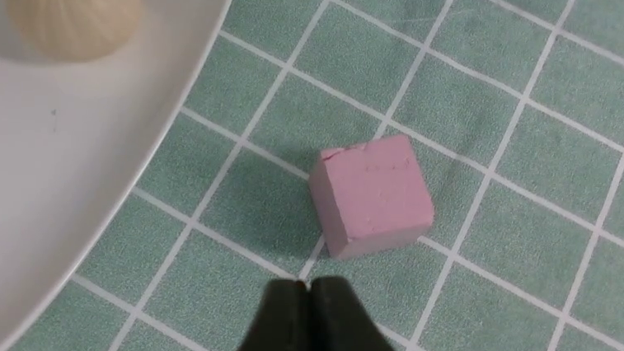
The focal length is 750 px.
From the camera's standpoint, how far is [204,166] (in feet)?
0.991

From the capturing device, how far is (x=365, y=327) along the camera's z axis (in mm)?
99

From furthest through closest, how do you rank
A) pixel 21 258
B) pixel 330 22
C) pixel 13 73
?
pixel 330 22, pixel 13 73, pixel 21 258

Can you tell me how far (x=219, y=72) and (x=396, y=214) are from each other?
10.2 cm

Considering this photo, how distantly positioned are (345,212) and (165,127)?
77 millimetres

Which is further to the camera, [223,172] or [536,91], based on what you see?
[536,91]

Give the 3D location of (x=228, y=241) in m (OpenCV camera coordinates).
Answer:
(-0.033, 0.026, 0.294)

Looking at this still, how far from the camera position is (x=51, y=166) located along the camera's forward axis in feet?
0.947

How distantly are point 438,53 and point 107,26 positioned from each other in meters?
0.143

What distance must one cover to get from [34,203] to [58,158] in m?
0.020

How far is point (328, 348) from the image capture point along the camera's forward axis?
94 mm

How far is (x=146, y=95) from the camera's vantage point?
0.982 feet

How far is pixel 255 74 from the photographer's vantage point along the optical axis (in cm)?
31.7

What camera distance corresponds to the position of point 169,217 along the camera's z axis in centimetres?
29.4

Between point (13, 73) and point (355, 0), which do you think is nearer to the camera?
point (13, 73)

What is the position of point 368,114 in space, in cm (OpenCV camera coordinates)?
(2.4, -2.6, 31.7)

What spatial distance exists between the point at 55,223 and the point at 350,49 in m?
0.143

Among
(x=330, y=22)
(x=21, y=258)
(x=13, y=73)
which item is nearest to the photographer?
(x=21, y=258)

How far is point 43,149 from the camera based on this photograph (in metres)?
0.291

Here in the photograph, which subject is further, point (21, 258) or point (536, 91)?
point (536, 91)

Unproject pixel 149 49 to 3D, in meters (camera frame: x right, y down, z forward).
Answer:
(-0.068, -0.052, 0.307)

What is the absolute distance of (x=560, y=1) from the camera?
34.6 centimetres

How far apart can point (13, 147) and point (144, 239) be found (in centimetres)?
6.4
